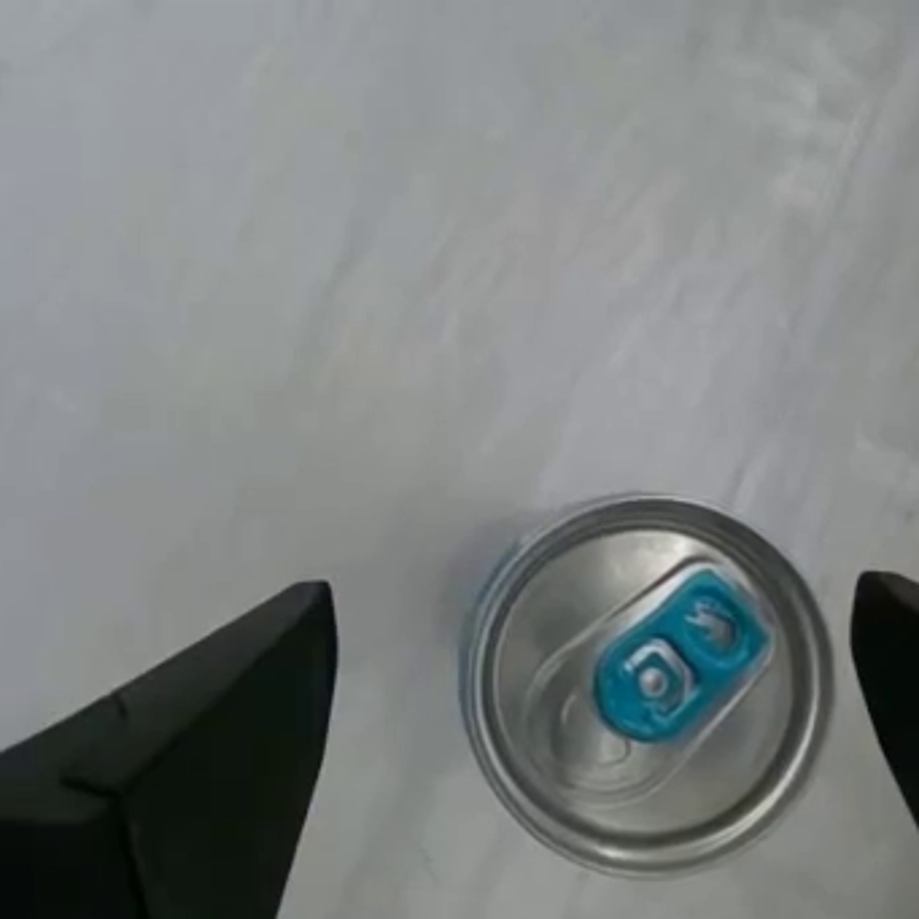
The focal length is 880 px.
Q: For a two-finger grasp, how wide is the can? I need it in cm.
A: Approximately 5.4 centimetres.
